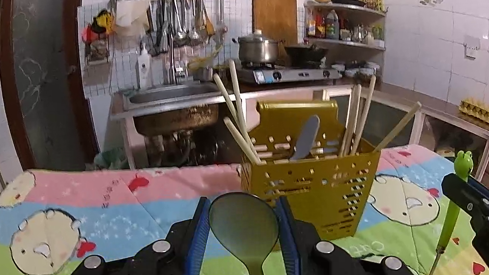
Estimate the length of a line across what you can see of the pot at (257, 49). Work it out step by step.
Physical size ≈ 23.6 cm
Edges: (238, 50), (278, 46)
Size in pixels = √((278 − 238)² + (50 − 46)²) = 40 px
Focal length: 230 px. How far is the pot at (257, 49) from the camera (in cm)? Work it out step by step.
Depth = focal length × physical size ÷ size in pixels = 230 × 23.6 ÷ 40 = 135.7 cm
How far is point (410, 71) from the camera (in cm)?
151.5
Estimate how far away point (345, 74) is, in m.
1.829
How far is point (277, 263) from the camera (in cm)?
24.6
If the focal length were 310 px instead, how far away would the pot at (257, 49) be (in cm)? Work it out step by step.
Depth = focal length × physical size ÷ size in pixels = 310 × 23.6 ÷ 40 = 182.9 cm
